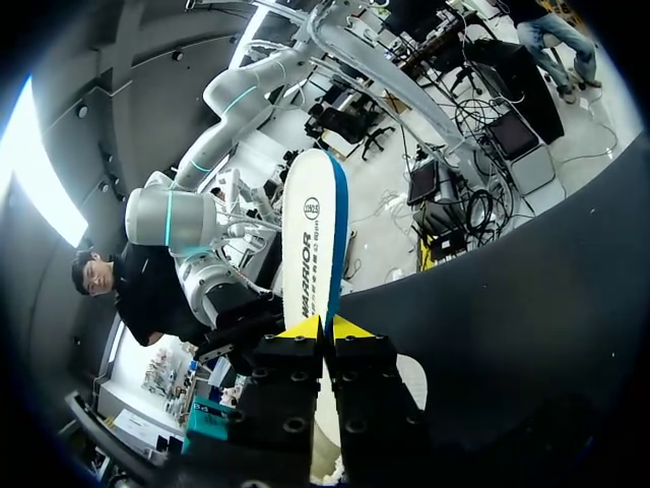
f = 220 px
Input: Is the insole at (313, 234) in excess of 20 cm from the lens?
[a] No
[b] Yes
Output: [a]
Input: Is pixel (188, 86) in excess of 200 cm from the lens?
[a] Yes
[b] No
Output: [a]
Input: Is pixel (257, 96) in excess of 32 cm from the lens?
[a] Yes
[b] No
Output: [a]
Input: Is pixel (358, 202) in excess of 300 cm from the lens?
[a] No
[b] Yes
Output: [a]
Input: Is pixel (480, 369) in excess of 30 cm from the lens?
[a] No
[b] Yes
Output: [a]
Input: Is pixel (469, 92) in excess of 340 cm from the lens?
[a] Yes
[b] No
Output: [b]
